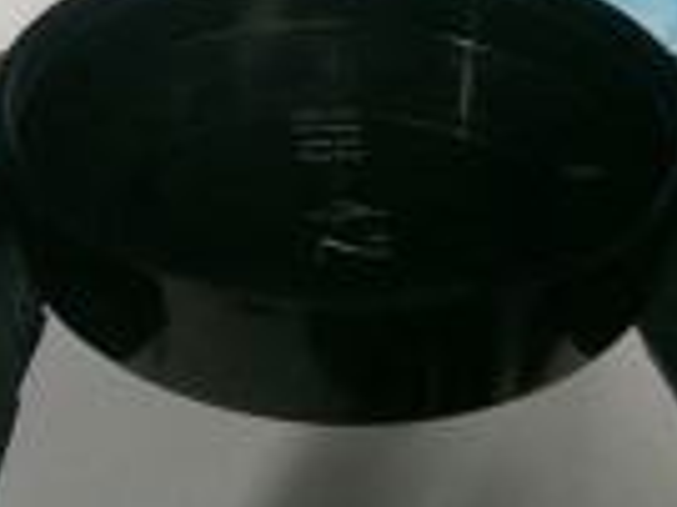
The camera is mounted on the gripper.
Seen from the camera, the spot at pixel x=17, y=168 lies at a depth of 0.077 meters.
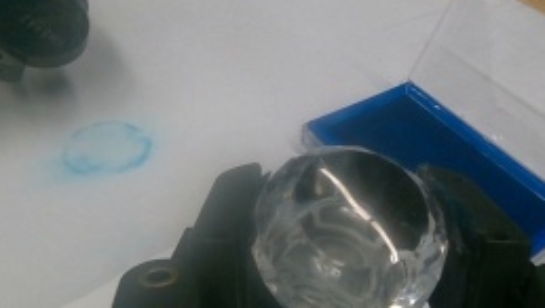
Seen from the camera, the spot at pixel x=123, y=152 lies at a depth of 0.270 meters.
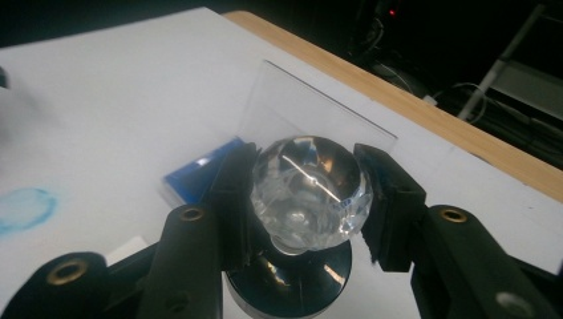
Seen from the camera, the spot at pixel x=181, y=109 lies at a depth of 0.347 meters.
